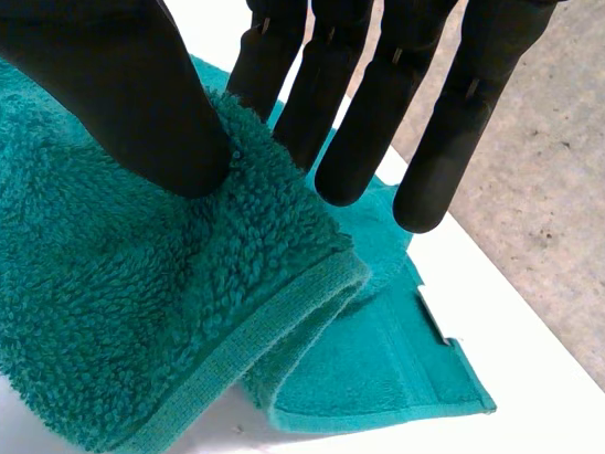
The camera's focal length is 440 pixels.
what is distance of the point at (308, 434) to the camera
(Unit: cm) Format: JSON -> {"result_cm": 20.1}
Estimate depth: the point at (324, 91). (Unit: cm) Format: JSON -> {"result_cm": 13.7}
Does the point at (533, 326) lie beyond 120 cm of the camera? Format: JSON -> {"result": false}
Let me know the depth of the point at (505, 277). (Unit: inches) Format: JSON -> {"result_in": 23.7}
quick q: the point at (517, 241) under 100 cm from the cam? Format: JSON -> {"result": true}
